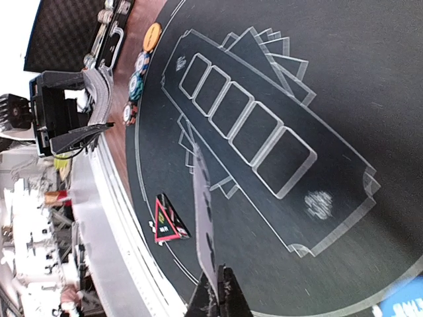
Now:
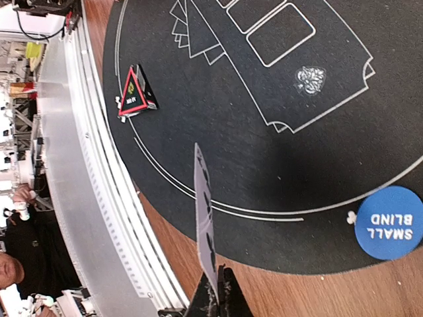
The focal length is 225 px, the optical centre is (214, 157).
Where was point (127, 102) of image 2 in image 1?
[161, 230]
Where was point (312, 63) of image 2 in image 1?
[318, 187]
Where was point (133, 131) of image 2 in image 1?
[171, 254]
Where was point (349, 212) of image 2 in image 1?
[374, 307]
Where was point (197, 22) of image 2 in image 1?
[207, 155]
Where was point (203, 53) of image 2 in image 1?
[219, 187]
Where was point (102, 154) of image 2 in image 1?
[146, 269]
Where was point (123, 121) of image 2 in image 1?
[160, 244]
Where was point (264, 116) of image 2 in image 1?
[285, 243]
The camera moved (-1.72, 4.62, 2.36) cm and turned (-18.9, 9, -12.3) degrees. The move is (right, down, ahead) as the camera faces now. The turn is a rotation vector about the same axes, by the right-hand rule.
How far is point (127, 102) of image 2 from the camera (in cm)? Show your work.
Match in image 1: (161, 230)
Lens distortion: too large to triangulate
Depth ≈ 24.0 cm
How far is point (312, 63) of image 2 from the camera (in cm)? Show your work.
Match in image 1: (318, 187)
Lens distortion: too large to triangulate
Depth ≈ 12.9 cm
